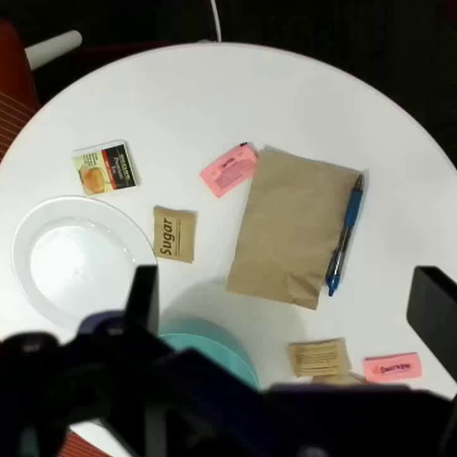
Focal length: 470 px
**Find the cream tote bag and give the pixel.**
No cream tote bag in view.

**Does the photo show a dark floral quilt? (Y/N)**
N.

